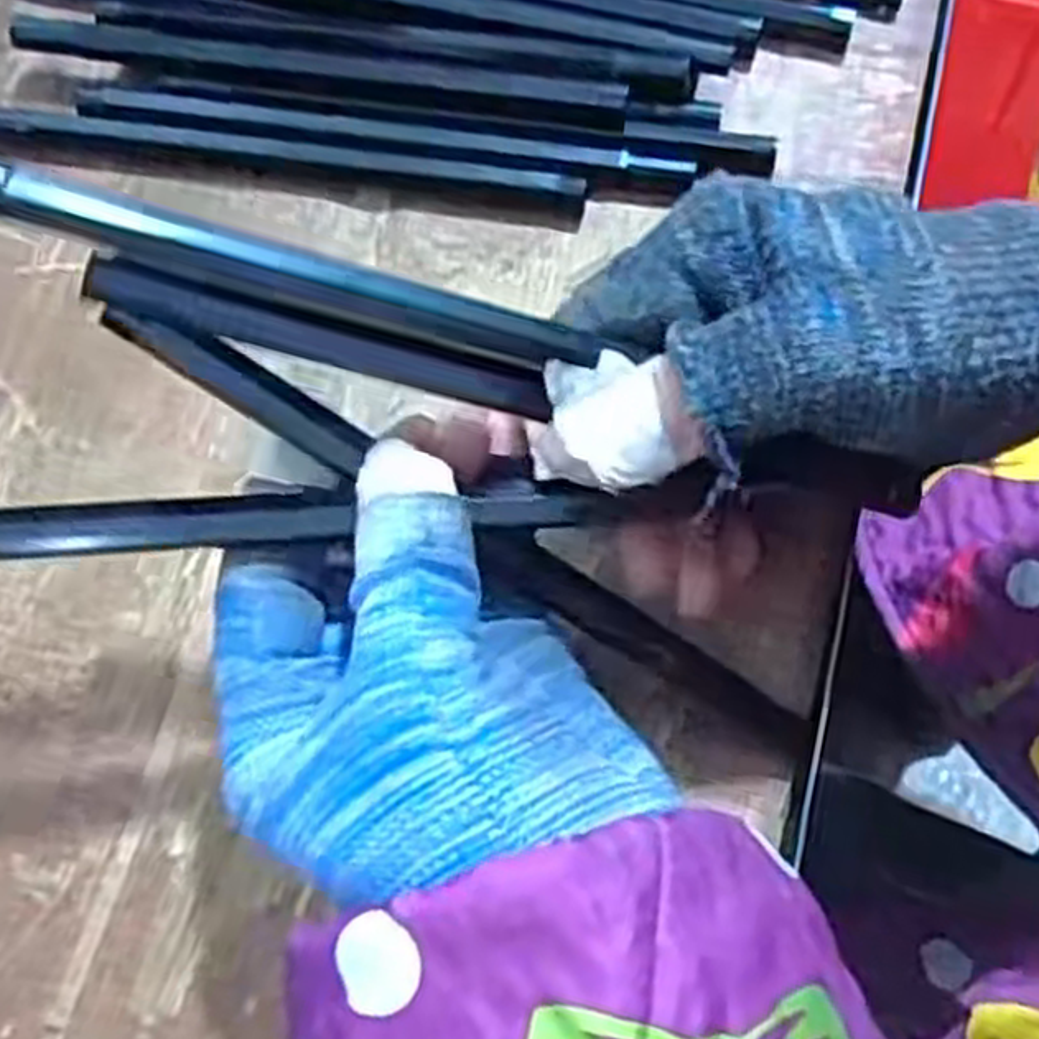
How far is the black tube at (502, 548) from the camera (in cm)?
27.5
